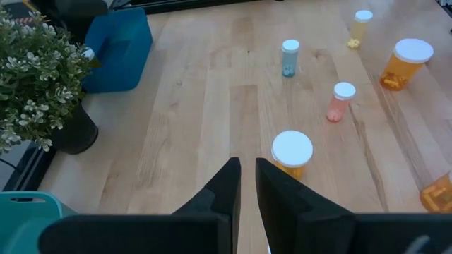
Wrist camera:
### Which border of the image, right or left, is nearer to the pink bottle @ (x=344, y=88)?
right

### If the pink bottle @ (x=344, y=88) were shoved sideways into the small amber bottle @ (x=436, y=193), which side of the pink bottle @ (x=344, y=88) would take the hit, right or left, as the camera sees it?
right

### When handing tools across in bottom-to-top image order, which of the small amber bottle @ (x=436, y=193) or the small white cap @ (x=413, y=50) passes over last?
the small white cap

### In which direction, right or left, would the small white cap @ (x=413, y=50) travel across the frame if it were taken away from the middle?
right

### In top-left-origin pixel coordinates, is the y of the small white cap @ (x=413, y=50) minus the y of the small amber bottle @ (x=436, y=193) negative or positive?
negative

